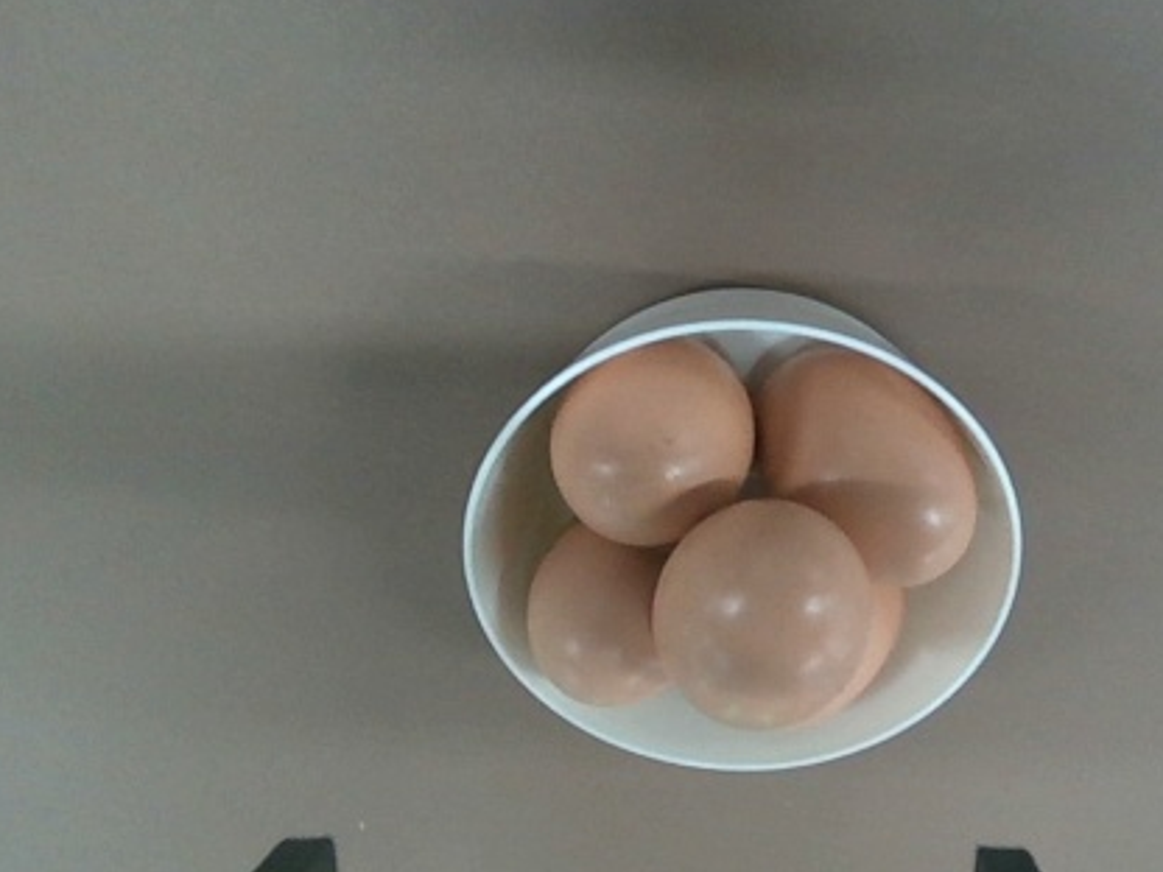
Looking at the picture, what's the actual width of the tan egg at <652, 440>?

0.043 m

Is the tan egg at <652, 440> or the bowl the nearer one?

the tan egg

